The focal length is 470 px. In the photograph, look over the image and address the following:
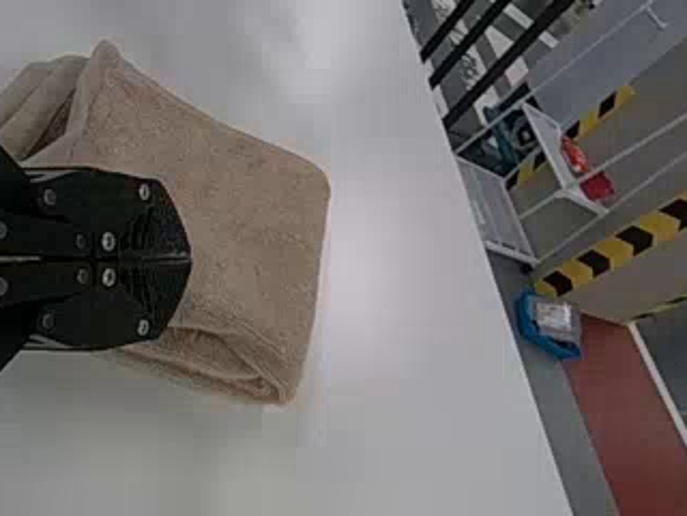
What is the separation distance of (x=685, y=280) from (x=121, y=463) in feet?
8.78

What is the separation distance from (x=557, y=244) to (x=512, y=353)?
196.2cm

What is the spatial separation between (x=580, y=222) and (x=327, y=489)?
2155mm

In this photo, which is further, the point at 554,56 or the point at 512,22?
the point at 512,22

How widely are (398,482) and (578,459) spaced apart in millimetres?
1831

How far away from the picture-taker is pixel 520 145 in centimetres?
256.8

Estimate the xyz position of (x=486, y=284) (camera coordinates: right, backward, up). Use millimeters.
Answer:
(145, -473, -27)

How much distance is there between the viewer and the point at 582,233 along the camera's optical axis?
2.11 metres

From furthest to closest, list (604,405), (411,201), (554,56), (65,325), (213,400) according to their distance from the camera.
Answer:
(554,56) → (604,405) → (411,201) → (213,400) → (65,325)

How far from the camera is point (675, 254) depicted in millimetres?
2036

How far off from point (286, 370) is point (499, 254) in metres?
2.16

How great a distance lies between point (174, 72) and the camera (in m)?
0.38

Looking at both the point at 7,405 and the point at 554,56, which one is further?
the point at 554,56

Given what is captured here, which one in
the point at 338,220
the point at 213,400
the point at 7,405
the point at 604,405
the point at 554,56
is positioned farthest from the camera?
the point at 554,56

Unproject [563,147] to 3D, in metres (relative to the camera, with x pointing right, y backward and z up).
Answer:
(0.965, -2.026, 0.485)

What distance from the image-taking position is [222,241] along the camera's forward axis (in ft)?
0.88

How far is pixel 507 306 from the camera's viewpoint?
81.10 inches

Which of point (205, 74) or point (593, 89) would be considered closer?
point (205, 74)

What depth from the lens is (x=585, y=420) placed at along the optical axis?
1942 mm

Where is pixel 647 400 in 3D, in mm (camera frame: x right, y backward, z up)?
(1534, -2328, -721)

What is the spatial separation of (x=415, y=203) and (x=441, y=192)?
59 mm

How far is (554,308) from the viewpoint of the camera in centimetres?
199.7

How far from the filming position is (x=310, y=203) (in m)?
0.32
